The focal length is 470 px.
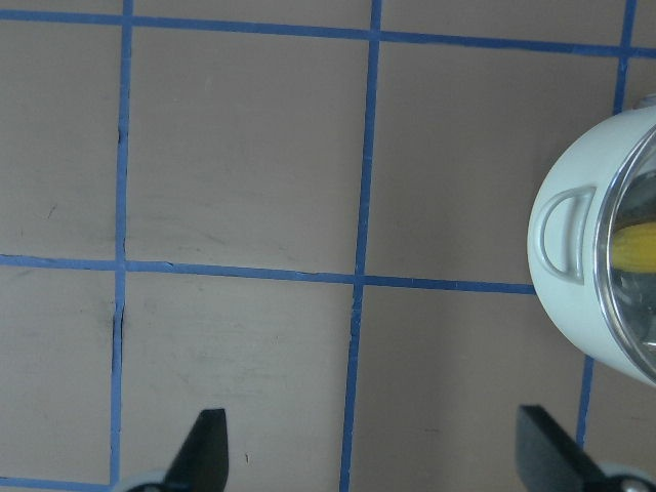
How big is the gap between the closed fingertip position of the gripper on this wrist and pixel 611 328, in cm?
26.4

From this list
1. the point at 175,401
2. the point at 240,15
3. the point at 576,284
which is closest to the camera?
the point at 576,284

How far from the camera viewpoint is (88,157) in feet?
1.534

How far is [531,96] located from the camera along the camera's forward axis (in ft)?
1.514

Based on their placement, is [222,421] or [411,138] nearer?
[222,421]

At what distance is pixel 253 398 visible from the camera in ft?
1.595

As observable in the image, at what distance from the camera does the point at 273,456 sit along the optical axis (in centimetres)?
49.1

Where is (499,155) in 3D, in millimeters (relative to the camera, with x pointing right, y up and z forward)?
(164, 88, 466)

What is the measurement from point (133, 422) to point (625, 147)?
0.511 meters

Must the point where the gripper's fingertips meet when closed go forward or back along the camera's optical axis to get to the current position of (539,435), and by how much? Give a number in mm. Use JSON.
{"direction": "back", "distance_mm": 32}

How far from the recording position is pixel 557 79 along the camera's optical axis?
18.11 inches

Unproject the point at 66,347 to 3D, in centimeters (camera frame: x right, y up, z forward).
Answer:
(-27.2, -10.5, 48.3)

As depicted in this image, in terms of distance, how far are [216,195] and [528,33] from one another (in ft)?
1.120

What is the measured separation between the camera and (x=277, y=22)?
45.7 centimetres

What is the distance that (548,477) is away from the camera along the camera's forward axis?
12.3 cm

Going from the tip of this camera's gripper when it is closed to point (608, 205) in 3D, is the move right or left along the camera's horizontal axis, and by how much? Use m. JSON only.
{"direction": "right", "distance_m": 0.183}

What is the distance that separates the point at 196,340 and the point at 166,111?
0.755 feet

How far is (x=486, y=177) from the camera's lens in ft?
1.534

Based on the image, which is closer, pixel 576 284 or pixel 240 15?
pixel 576 284

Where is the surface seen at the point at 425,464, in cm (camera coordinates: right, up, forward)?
(9.7, -22.8, 49.1)

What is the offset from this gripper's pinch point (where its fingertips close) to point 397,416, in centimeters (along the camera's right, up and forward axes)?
(5.5, -11.8, 32.7)

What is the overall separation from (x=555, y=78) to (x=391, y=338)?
30.2 centimetres

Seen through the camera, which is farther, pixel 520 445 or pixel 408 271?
pixel 408 271

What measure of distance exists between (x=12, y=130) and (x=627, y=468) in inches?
27.98

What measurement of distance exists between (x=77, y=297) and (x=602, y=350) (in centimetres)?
48.5

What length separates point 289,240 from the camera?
473mm

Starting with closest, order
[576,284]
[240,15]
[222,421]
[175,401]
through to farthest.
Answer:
[222,421], [576,284], [240,15], [175,401]
